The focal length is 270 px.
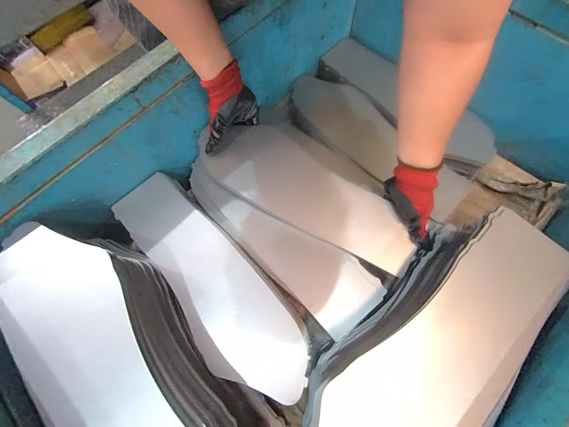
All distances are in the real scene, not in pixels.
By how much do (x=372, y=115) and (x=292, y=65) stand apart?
0.21 metres

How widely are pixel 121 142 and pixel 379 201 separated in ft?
1.46

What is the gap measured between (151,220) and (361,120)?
0.49 m

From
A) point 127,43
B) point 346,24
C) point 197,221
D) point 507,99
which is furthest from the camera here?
point 127,43

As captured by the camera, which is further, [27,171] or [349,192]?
[349,192]

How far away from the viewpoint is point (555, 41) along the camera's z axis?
457 mm

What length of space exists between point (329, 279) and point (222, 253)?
7.62 inches

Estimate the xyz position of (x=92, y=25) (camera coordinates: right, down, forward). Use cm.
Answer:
(-104.1, -102.1, 145.6)

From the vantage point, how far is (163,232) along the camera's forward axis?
0.48m

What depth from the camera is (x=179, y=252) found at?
18.48 inches

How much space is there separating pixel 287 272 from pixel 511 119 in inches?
23.75

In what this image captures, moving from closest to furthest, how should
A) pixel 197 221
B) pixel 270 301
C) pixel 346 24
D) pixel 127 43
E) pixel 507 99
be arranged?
pixel 270 301
pixel 197 221
pixel 507 99
pixel 346 24
pixel 127 43

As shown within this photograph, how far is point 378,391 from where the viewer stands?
37.3cm

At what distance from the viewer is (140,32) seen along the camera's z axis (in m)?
0.45

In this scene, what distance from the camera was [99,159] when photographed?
41.7 cm

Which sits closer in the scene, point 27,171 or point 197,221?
point 27,171

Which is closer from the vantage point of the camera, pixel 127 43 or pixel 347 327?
pixel 347 327

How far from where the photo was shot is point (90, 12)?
1.46m

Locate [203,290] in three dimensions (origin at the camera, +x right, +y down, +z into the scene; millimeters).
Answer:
(-134, 128, 446)

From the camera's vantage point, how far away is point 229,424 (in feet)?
1.11

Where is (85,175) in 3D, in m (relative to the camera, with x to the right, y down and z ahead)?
(-0.311, -0.060, 0.420)

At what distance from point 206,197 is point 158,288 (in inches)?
7.56

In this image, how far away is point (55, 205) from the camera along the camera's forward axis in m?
0.41
